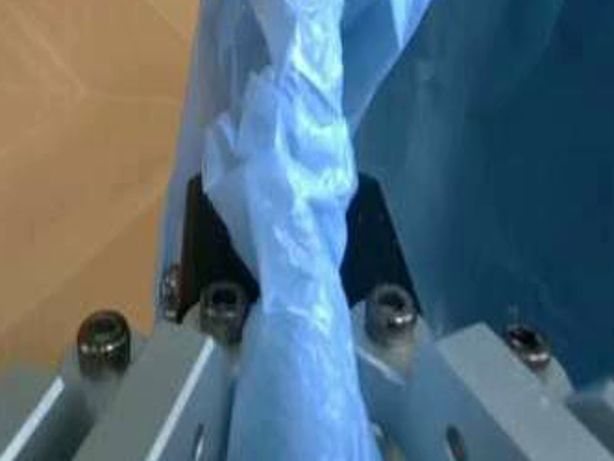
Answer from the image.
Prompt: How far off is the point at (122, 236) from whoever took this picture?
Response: The distance from the camera to the point at (122, 236) is 23.1 in.

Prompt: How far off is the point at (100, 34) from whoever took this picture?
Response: The distance from the camera to the point at (100, 34) is 28.1 in.

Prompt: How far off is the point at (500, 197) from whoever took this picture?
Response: The distance from the camera to the point at (500, 197) is 9.2 in.

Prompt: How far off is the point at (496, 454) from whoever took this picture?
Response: The distance from the camera to the point at (496, 454) is 3.1 in.

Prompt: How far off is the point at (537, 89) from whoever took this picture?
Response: The distance from the camera to the point at (537, 89) is 8.4 in.

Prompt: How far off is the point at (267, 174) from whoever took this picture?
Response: The distance from the camera to the point at (267, 174) is 3.5 in.

